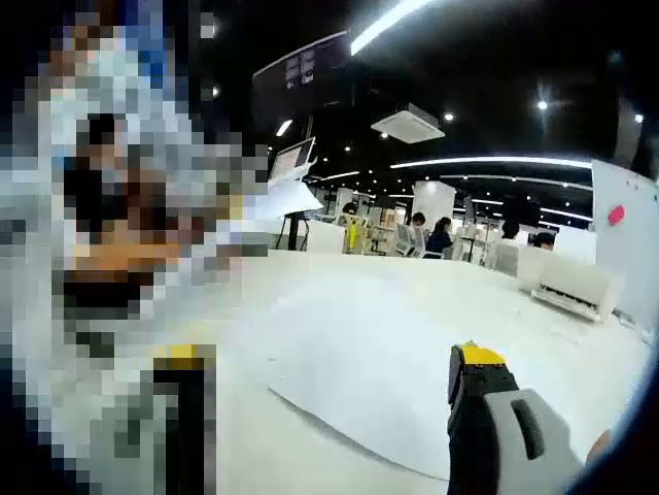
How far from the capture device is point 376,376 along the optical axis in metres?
0.149

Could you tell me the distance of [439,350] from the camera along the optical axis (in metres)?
0.191

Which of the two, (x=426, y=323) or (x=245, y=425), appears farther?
(x=426, y=323)

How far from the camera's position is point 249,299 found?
255 millimetres

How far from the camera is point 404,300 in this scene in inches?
13.25

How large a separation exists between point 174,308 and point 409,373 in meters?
0.242

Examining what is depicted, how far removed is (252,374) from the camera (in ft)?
0.429

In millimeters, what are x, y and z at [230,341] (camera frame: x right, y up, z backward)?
(-88, -80, -163)

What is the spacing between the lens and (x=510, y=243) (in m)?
1.727

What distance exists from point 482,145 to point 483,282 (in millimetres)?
4037

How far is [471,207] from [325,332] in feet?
12.680

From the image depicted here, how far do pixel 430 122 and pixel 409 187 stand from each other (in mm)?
2722

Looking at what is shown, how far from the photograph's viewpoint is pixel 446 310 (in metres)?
0.304

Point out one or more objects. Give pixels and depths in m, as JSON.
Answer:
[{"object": "loose sheet", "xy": [381, 361], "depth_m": 0.170}]

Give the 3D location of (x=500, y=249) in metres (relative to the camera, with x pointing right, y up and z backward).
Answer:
(1.848, 0.013, -1.818)

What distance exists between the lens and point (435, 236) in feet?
10.063

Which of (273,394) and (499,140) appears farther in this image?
(499,140)

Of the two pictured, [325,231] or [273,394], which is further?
[325,231]
